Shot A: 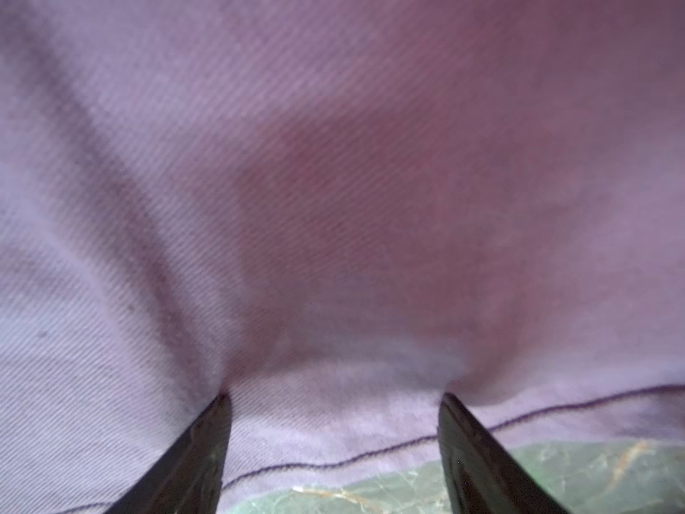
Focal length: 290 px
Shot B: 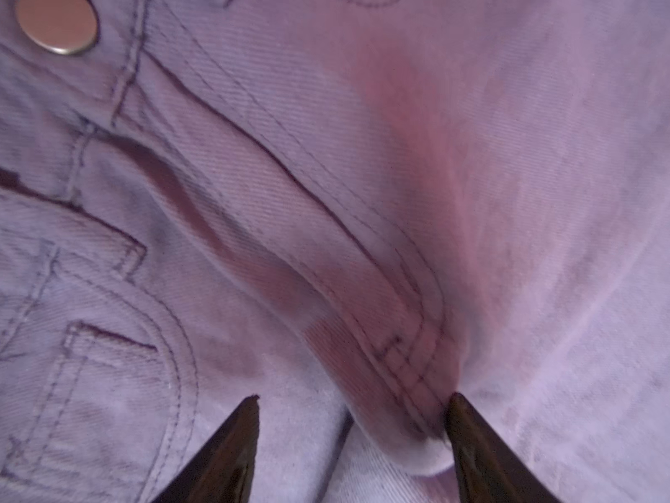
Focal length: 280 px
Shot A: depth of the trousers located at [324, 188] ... 73 mm
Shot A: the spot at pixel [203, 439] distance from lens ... 74 mm
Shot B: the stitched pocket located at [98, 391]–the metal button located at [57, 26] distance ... 109 mm
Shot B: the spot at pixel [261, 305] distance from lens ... 112 mm
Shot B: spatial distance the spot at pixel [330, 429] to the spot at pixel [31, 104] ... 146 mm
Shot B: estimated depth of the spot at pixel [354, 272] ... 101 mm
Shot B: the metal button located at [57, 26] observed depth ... 82 mm
